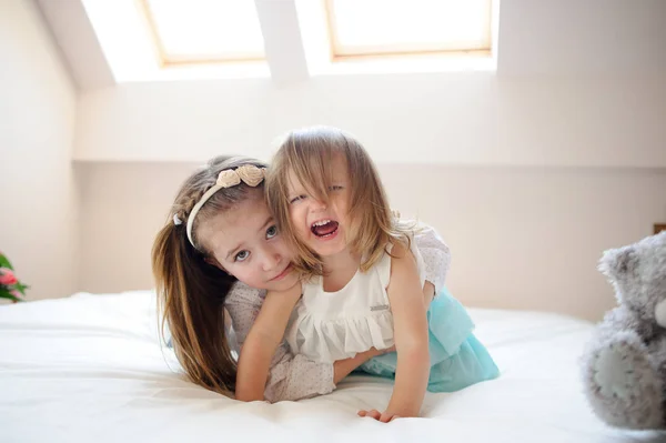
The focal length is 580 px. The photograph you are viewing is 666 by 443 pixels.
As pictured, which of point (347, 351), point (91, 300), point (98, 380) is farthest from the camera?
point (91, 300)

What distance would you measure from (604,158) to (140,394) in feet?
6.17

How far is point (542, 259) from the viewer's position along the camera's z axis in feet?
7.73

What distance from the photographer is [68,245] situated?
2.72 meters

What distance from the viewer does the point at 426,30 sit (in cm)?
252

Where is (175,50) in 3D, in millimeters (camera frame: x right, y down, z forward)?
(-759, -826, 2820)

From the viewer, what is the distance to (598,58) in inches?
84.0

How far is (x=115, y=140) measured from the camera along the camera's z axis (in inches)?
104

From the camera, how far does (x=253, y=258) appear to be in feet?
3.74

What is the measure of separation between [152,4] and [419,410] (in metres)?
2.36

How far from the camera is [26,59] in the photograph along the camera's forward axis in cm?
237

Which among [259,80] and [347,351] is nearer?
[347,351]

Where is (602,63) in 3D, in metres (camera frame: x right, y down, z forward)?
(0.99, -0.58, 2.15)

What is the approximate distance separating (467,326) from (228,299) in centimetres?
54

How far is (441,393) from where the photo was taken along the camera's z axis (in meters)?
1.21

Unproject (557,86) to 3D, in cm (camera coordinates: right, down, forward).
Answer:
(86, -52, 222)

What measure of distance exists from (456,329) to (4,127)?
1.93m

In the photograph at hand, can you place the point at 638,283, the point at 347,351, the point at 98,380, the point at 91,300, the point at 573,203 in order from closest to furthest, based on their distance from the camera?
the point at 638,283 < the point at 98,380 < the point at 347,351 < the point at 91,300 < the point at 573,203

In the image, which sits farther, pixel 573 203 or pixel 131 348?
pixel 573 203

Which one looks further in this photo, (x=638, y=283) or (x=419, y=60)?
(x=419, y=60)

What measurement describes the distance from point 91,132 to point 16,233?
59cm

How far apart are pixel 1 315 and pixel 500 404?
3.99 feet

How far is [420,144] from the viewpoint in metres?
2.34
